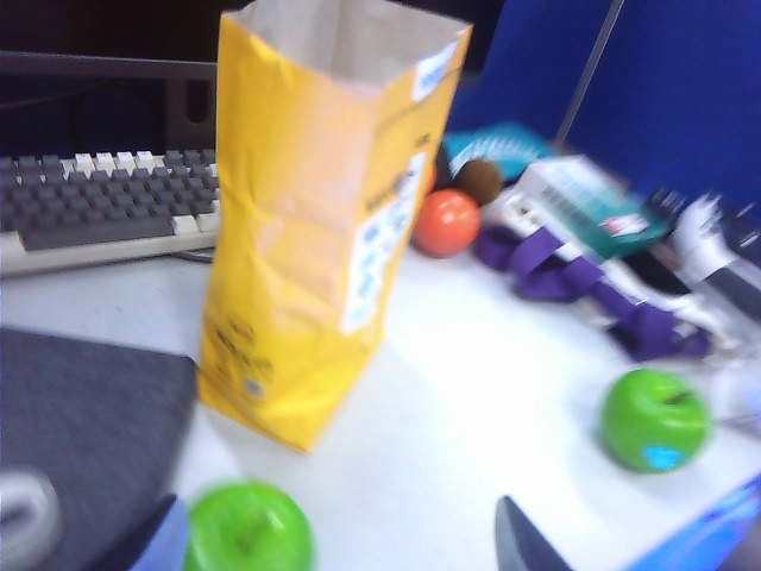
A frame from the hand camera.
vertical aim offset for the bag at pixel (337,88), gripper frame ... up: 1.7 in
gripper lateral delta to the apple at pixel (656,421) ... right: 8.2 in
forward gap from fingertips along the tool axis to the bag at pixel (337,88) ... 6.9 in
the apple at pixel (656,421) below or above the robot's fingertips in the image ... above
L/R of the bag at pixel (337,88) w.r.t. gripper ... left
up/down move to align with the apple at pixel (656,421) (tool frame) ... down: 8.2 in
